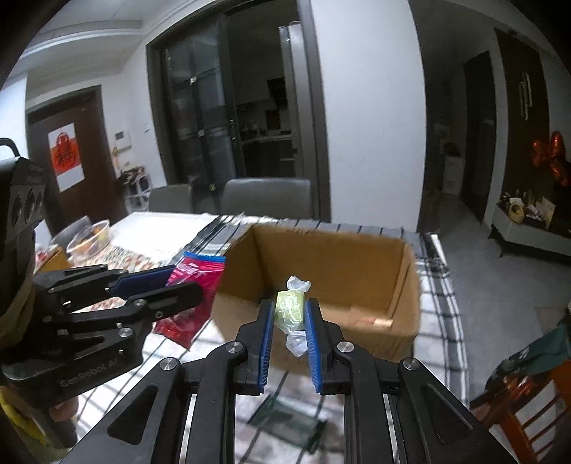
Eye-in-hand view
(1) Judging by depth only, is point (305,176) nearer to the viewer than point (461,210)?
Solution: yes
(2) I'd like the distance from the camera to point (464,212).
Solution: about 6.9 feet
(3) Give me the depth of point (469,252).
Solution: about 4.8 feet
